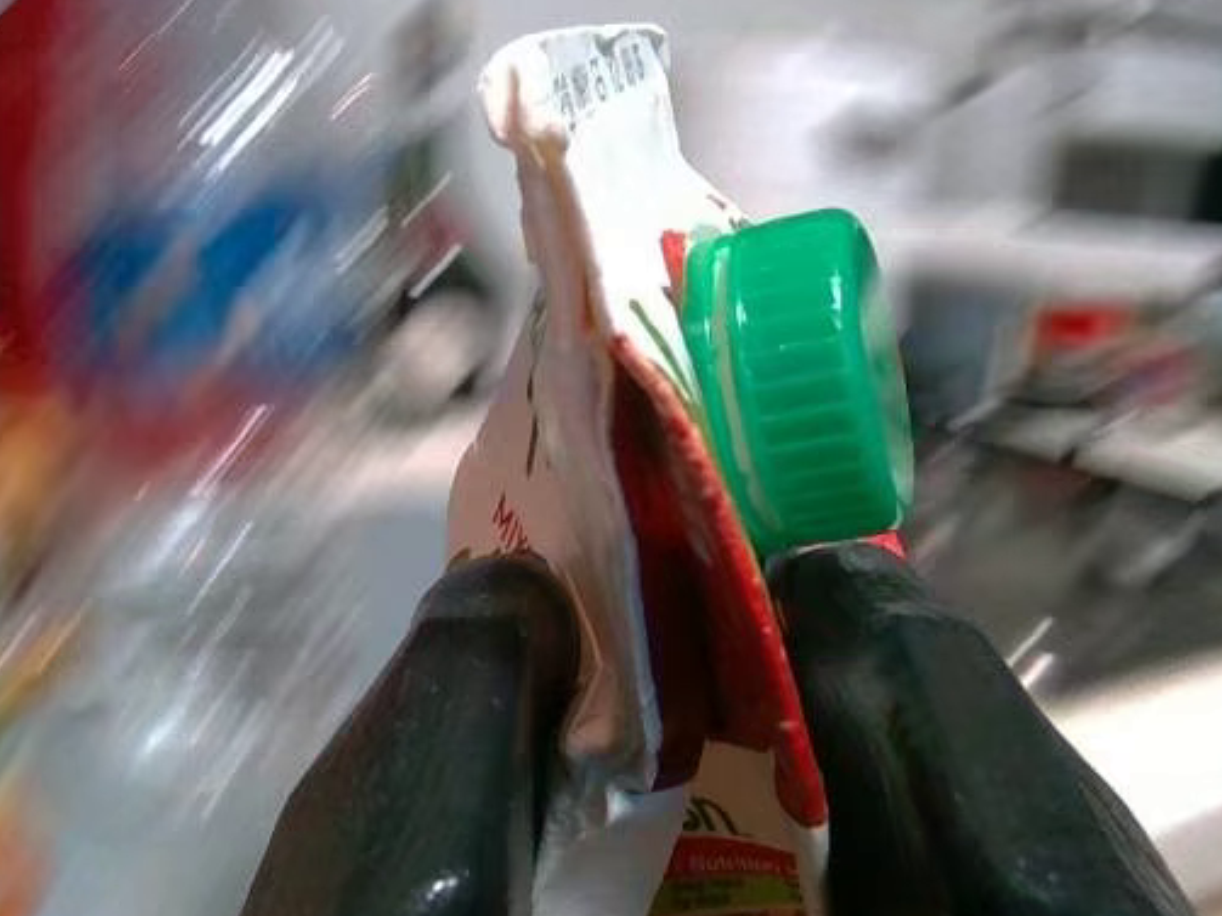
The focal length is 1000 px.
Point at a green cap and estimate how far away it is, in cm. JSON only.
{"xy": [802, 375], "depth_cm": 7.4}
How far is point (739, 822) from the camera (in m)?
0.080
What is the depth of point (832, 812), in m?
0.066
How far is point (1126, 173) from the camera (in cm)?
87.5
